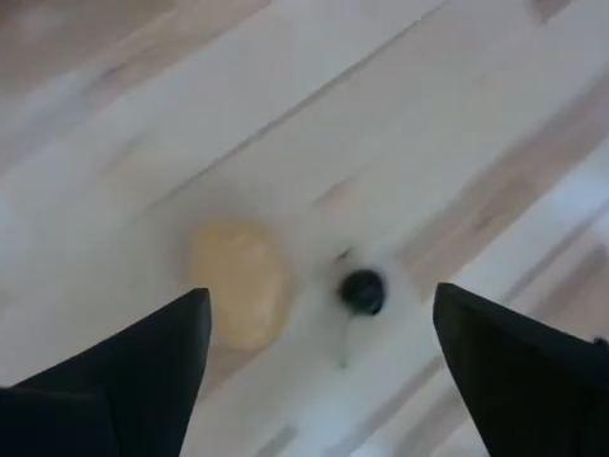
The spot at [293, 361] sits 8.5 in from the camera.
The Euclidean distance from the spot at [490, 255] to the spot at [127, 264] measures 8.2 in.
Comparing how far the spot at [570, 370] and the spot at [127, 264] are from the camera, the nearer is the spot at [570, 370].
From the look of it, the spot at [190, 59] is 7.0 in from the camera.
The spot at [175, 173] lies at a distance from the spot at [579, 175] of about 10.1 in.
Subtracting the depth of the spot at [175, 173] from that of the spot at [579, 175] gives 3.8 in.
The spot at [490, 255] has a depth from the camera of 10.1 in.
The spot at [293, 361] and the spot at [570, 370] sit about 6.5 in from each other.
